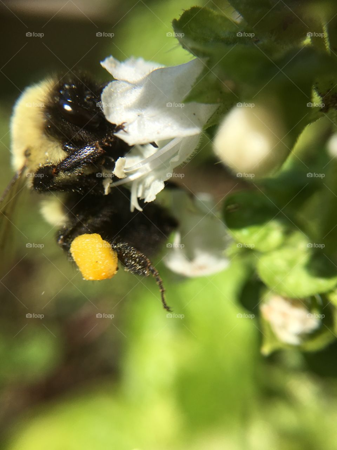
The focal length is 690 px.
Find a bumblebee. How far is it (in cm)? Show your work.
Pixel: (80, 181)
Endpoints: (35, 85), (166, 308)
Size in the image = √((166 - 35)² + (308 - 85)²) = 259 px
Real size ≈ 1.5 cm
Distance = focal length × real size / size in the image = 690 × 1.5 / 259 = 4.0 cm
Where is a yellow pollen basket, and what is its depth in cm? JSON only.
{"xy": [94, 257], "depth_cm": 3.9}
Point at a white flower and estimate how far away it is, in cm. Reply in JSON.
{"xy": [153, 121], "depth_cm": 3.5}
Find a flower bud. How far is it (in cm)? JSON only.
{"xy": [251, 141], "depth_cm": 3.9}
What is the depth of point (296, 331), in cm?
4.2
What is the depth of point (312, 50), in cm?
3.0
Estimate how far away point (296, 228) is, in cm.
4.0
